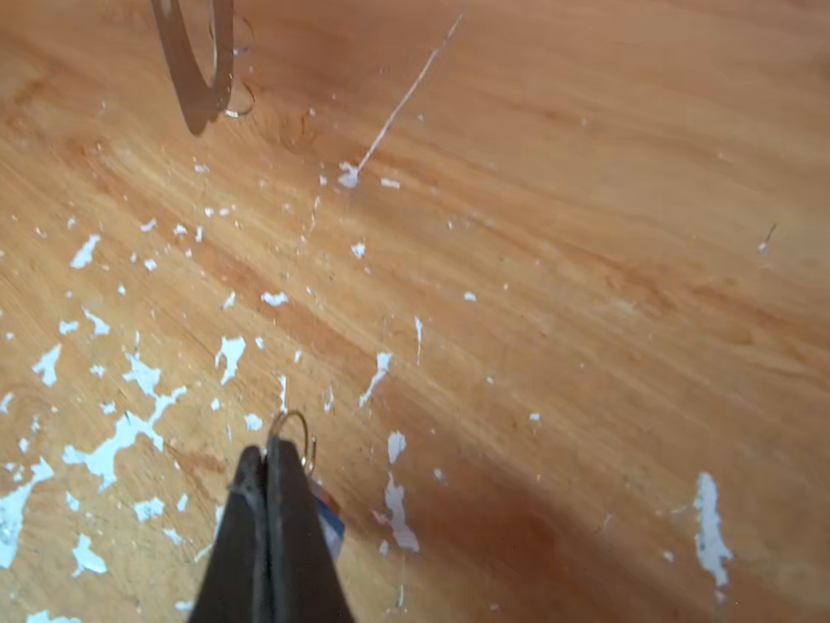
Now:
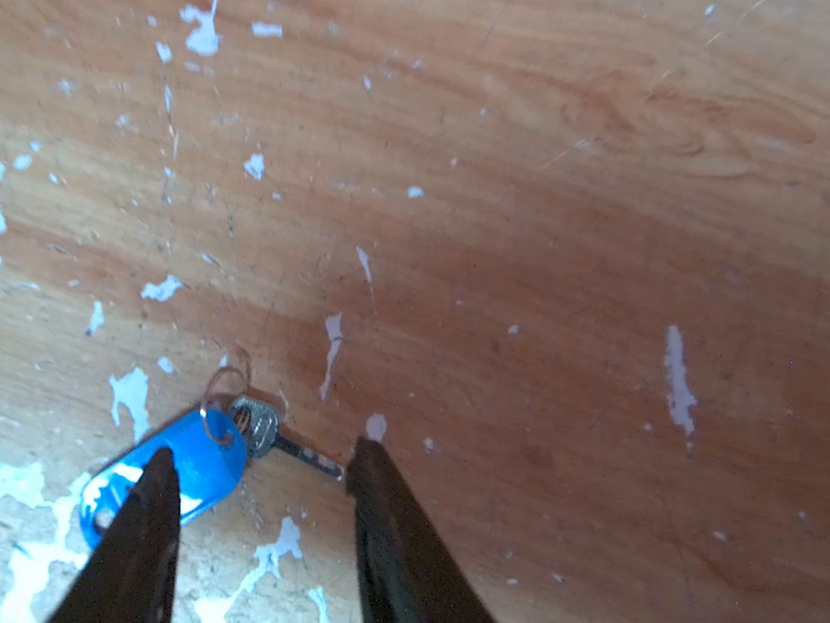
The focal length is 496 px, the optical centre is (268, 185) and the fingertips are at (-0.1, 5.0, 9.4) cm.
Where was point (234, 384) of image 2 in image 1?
[299, 371]
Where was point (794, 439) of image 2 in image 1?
out of view
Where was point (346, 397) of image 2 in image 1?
[378, 411]
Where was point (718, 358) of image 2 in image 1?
[761, 524]
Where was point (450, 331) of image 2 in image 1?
[476, 397]
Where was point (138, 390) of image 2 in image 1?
[236, 351]
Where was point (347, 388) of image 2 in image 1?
[381, 405]
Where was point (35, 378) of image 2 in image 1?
[181, 321]
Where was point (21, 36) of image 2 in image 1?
[247, 157]
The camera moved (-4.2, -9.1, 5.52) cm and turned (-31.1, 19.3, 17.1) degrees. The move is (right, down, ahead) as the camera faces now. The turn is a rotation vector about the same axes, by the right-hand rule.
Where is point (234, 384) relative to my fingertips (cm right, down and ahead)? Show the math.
In image 1: (299, 371)
Lens distortion: small
Without the rotation = (299, 371) rotated by (31.1, -19.3, -17.1) degrees = (142, 104)
Shift in y = 104 - 384 = -280 px
Pixels from centre = 104 - 185 = -81 px
Depth = (focal length · move down - pixels from centre · move ahead) / shift = (496 · (-9.1) - (-81) · 5.52) / (-280) = (-4513.6 - (-447.12)) / (-280) = -4066.48 / (-280) = 14.5 cm
Right of the camera ≈ -1.0 cm
Down from the camera ≈ 5.5 cm
From the fingertips = (right, down, depth) - fingertips = (-1.0, 5.5, 14.5) - (-0.1, 5.0, 9.4) = (-0.9, 0.5, 5.1) cm
Between the fingers? no
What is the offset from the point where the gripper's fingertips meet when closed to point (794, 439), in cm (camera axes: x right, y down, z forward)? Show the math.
In image 1: out of view, so can't triangulate
Depth by eye ≈ 14.5 cm
Right of the camera ≈ 15.4 cm
Down from the camera ≈ 7.0 cm
From the fingertips = (right, down, depth) - fingertips = (15.4, 7.0, 14.5) - (-0.1, 5.0, 9.4) = (15.5, 2.0, 5.1) cm
Between the fingers? no
